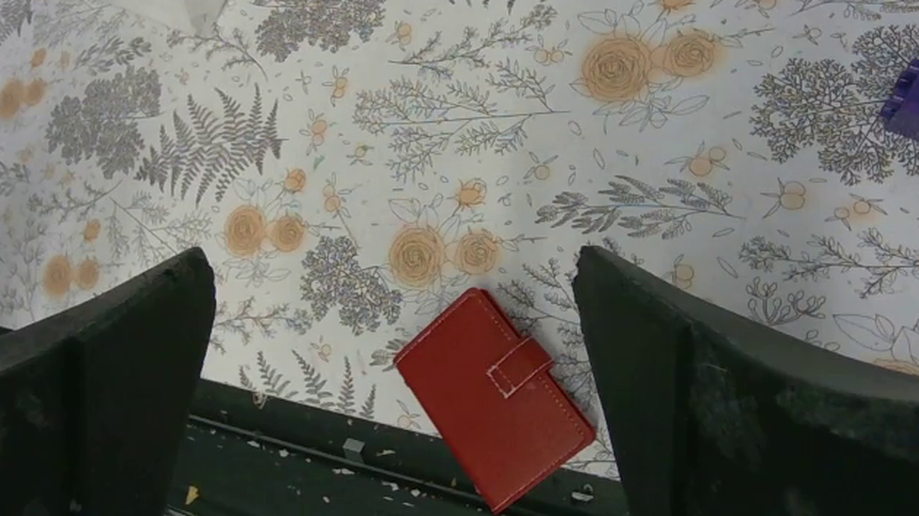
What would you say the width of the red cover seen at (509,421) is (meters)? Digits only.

0.078

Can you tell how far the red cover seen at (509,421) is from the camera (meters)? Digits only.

0.347

